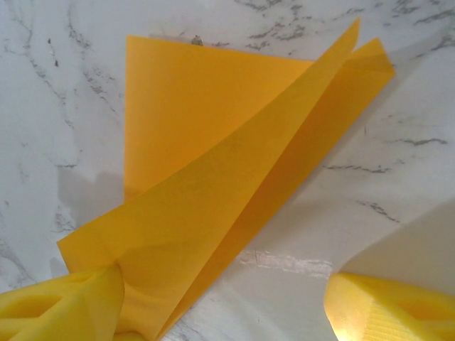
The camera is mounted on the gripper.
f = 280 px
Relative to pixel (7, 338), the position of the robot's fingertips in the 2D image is higher.
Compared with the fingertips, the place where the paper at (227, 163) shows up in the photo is higher.
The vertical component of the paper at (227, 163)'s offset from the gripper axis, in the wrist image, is 0.042 m up.
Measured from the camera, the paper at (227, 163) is 0.077 m away.
